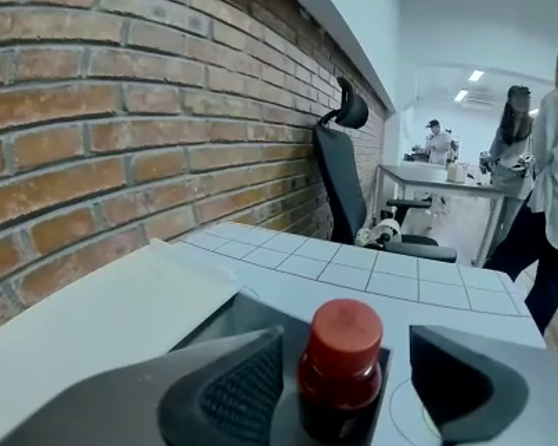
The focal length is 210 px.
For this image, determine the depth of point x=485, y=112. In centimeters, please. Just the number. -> 231
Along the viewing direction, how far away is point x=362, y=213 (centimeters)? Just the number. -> 97
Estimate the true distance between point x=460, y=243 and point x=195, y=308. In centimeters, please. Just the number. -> 261
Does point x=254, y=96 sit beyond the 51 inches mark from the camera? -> No
